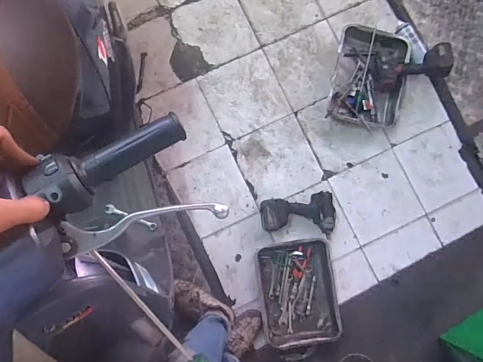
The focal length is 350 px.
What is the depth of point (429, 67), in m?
1.324
